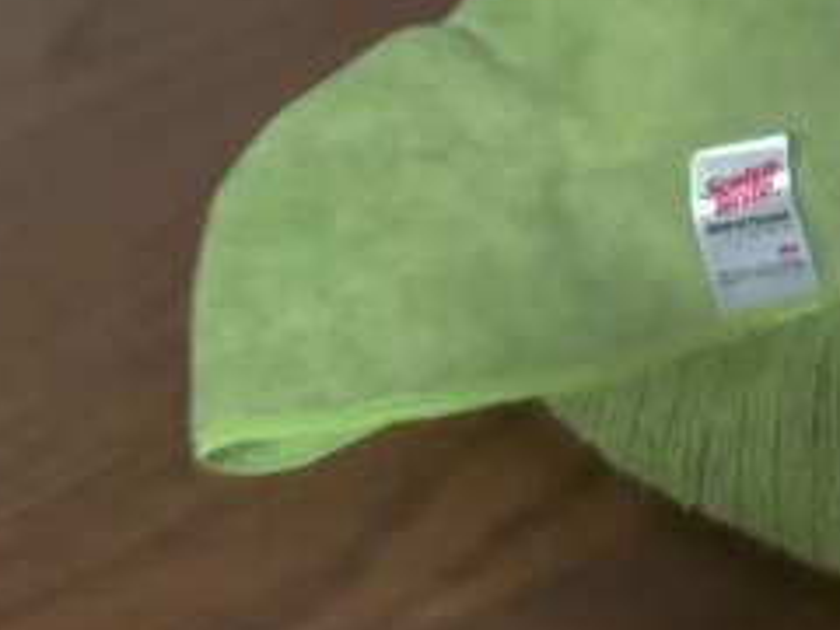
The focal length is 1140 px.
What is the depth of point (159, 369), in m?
0.318
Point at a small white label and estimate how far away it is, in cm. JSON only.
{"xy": [754, 239], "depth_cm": 23.7}
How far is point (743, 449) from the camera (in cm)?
23.4
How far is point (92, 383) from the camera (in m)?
0.324
